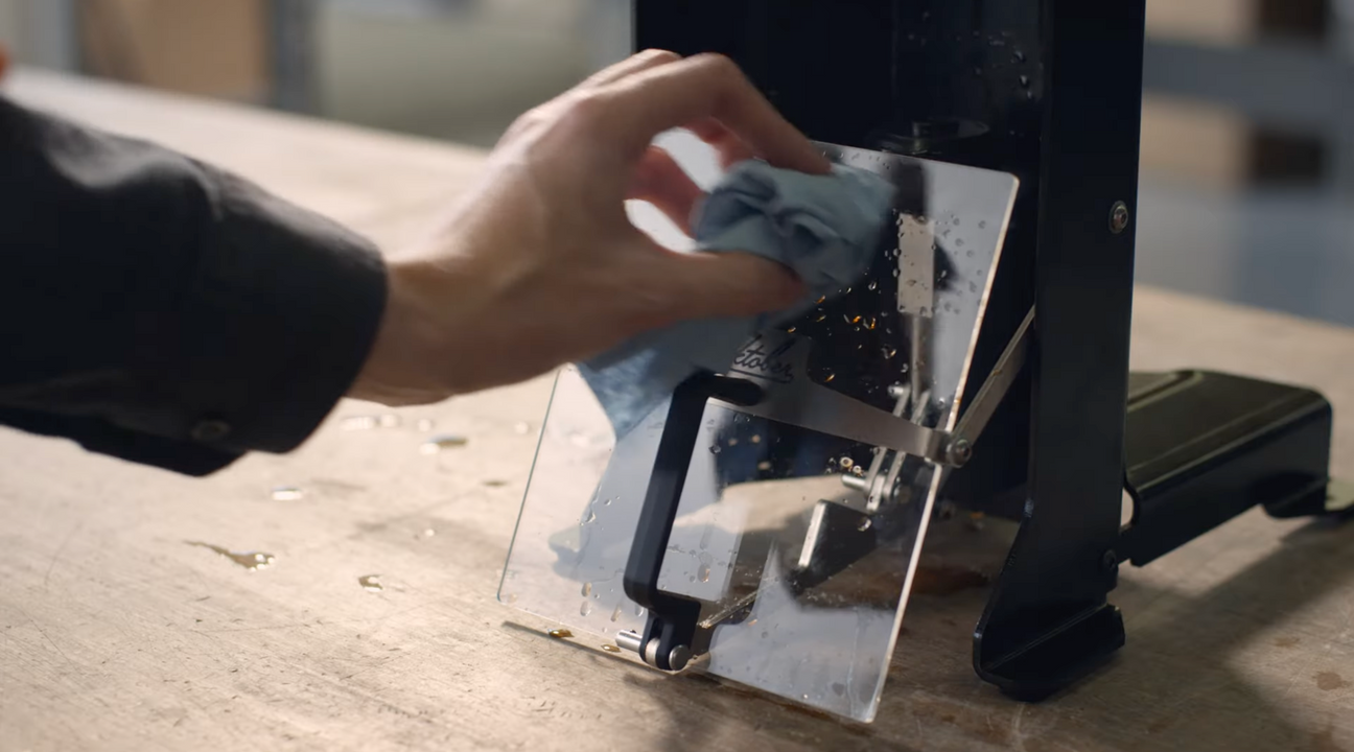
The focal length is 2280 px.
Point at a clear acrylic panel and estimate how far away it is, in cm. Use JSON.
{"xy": [785, 466], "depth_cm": 73.3}
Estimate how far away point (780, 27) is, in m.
0.789
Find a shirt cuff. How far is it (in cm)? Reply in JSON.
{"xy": [273, 322], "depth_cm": 61.1}
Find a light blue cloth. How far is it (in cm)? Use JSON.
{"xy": [763, 229], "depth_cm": 69.2}
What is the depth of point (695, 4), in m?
0.793
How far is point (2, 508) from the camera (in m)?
0.856
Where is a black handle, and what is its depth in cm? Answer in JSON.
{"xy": [663, 516], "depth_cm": 69.8}
